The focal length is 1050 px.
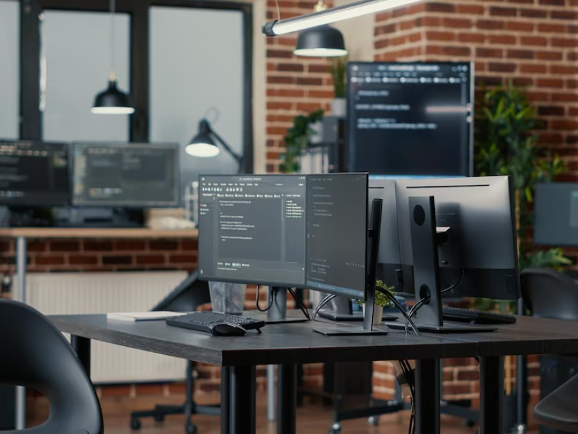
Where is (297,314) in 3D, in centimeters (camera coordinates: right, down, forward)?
(3, 34, 365)

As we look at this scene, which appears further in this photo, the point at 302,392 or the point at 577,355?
the point at 302,392

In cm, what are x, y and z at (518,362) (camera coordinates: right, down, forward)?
(108, 69, 495)

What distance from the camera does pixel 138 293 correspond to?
6.11 metres

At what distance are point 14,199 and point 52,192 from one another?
8.1 inches

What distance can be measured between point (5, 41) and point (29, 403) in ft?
6.86

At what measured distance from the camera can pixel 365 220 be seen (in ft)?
9.36

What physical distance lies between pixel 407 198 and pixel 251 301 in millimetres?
3334

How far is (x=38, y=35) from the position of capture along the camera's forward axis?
624 cm

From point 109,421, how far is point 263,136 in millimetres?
1991

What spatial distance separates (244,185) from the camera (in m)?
3.41

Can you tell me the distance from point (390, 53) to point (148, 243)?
180 centimetres

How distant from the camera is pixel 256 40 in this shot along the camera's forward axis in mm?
6537

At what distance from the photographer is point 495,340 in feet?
9.28

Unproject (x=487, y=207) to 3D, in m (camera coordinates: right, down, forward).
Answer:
(0.59, -0.03, 3.11)

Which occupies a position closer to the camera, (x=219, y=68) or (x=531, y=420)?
(x=531, y=420)

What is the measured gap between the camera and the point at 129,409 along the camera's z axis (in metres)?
5.92

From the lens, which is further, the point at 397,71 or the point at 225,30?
the point at 225,30

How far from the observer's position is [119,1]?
6.35 m

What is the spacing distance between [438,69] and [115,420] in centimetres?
251

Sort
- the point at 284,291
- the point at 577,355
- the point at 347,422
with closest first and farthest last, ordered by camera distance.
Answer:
the point at 284,291, the point at 577,355, the point at 347,422

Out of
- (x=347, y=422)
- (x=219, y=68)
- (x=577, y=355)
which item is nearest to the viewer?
(x=577, y=355)

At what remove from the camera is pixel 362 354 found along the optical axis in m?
2.65
